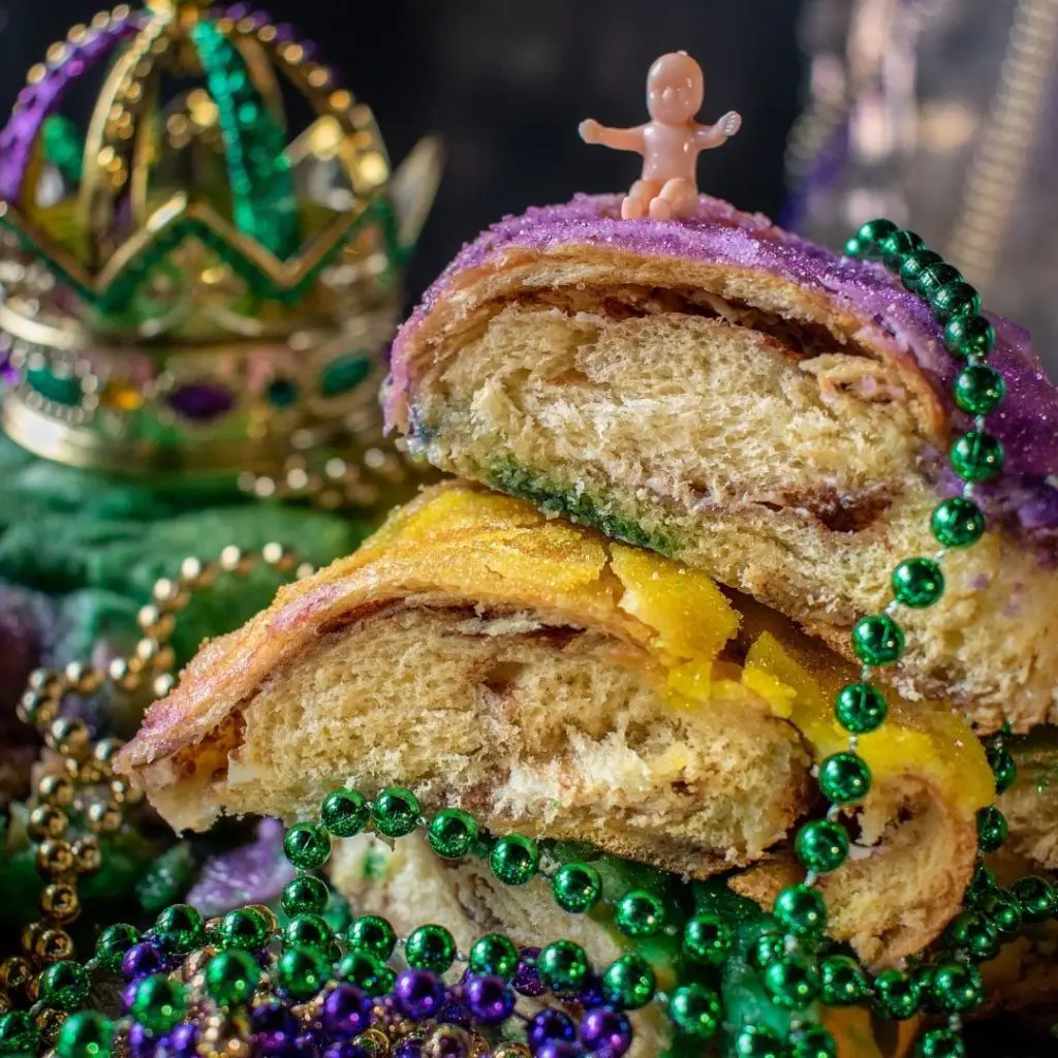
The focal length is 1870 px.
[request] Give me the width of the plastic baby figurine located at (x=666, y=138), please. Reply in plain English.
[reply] Maybe 2.5cm.
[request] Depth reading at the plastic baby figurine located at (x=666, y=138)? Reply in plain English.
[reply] Depth: 28.1cm.
